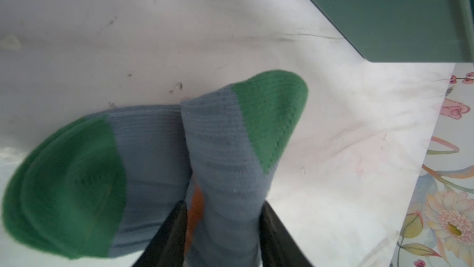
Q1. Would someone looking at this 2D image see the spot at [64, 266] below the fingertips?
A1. Yes.

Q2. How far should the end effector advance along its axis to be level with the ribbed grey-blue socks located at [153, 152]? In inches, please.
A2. 0.9 in ahead.

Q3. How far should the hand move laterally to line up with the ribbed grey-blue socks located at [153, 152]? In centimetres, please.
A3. Estimate: 4.0 cm left.

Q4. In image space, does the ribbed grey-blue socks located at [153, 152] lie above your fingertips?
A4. Yes.

